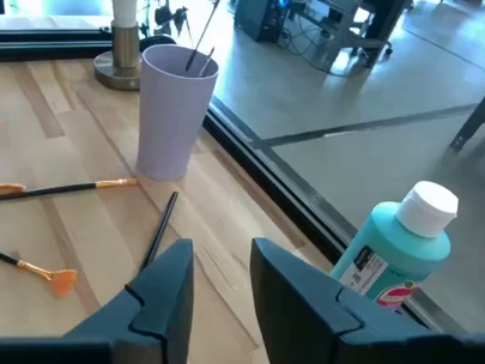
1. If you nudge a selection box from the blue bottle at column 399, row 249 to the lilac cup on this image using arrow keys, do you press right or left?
left
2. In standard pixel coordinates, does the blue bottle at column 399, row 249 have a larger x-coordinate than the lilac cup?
yes
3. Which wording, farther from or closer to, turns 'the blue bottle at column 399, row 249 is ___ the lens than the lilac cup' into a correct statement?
closer to
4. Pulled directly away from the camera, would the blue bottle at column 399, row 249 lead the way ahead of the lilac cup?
no
